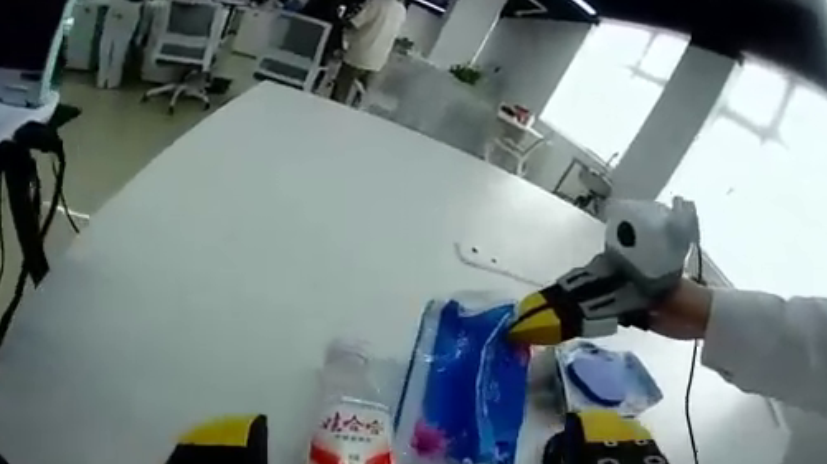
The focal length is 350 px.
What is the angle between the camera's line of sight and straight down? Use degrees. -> 62
